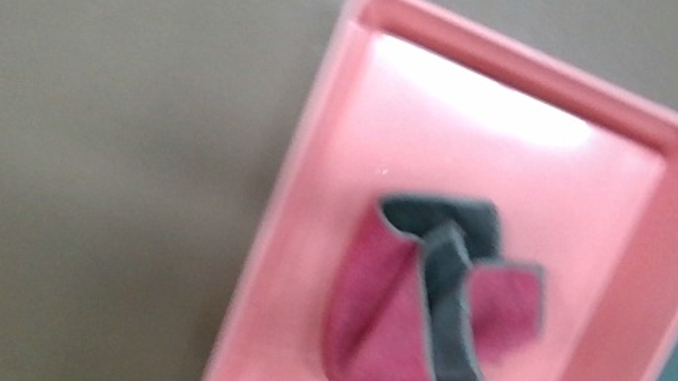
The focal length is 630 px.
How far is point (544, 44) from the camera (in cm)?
42.8
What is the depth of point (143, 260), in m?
0.448
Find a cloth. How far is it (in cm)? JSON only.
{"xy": [427, 305], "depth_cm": 43.1}
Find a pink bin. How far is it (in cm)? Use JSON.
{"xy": [625, 196], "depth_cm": 44.9}
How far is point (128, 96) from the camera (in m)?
0.426
